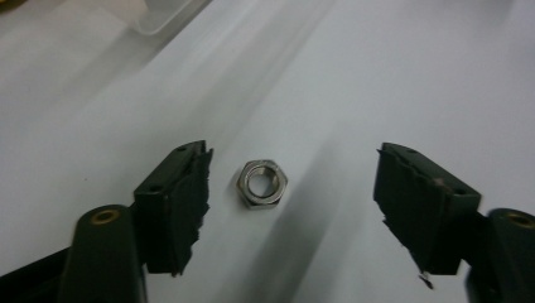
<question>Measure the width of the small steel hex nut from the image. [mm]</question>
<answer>Roughly 22 millimeters.</answer>
